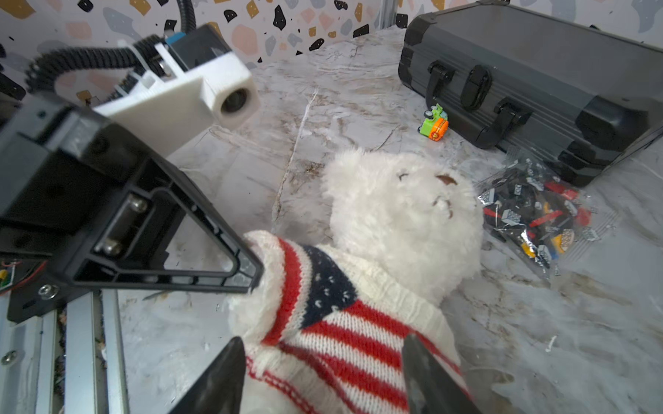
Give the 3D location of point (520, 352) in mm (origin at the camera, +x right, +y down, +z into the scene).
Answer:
(155, 112, 210)

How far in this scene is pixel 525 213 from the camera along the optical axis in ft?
0.838

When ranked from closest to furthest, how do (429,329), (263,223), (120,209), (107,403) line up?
(120,209)
(429,329)
(107,403)
(263,223)

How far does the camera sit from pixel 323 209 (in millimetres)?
300

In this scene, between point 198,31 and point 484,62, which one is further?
point 484,62

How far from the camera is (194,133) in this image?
0.160m

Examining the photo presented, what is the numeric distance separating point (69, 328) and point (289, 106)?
0.385 m

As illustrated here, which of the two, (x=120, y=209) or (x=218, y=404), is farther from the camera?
(x=120, y=209)

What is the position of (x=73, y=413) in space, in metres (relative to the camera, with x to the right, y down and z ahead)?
(-0.196, 0.146, 0.183)

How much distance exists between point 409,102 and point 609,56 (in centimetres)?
24.2

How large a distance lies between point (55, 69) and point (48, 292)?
0.209m

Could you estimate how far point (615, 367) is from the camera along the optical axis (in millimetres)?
206

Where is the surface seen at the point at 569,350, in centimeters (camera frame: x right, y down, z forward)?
(19.5, 11.1, 21.2)

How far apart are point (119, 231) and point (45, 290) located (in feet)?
0.681

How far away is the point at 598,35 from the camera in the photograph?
1.193ft

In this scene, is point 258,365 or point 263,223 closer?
point 258,365

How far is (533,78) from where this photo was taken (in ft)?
0.977

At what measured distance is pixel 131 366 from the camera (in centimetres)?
20.1

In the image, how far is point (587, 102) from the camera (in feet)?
0.871

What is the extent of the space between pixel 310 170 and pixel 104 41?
44.6cm

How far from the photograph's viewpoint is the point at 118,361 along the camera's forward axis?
20.3cm

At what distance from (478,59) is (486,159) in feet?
0.410

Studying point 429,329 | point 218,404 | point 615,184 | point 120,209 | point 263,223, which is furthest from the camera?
point 615,184
